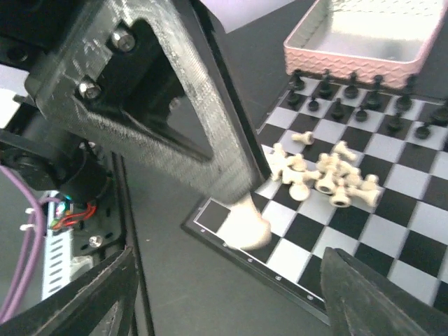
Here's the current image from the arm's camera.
Tell me the gap between the fingertips and the board @ (392, 239). No need to be exact.
Answer:
About 22 centimetres.
